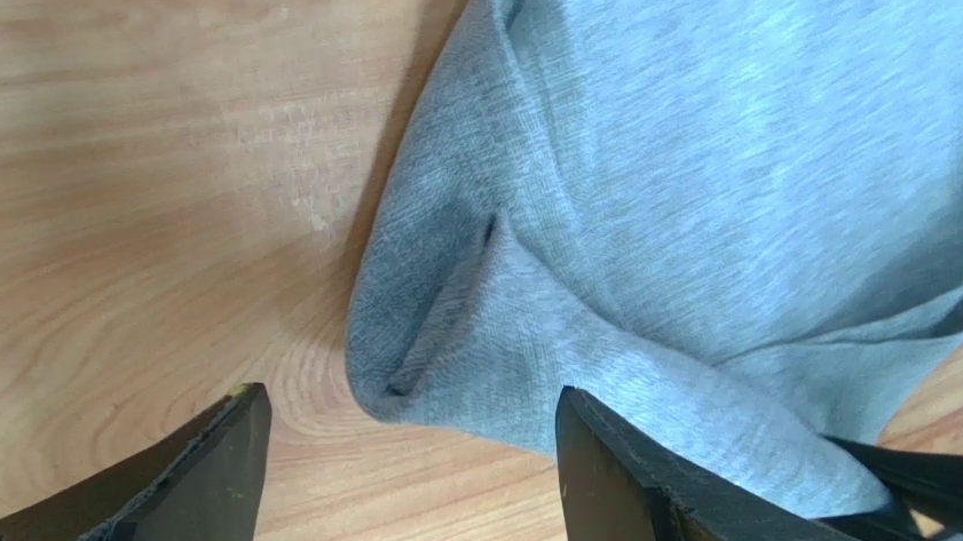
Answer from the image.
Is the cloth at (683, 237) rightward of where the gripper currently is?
yes
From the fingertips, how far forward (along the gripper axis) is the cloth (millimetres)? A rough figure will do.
81
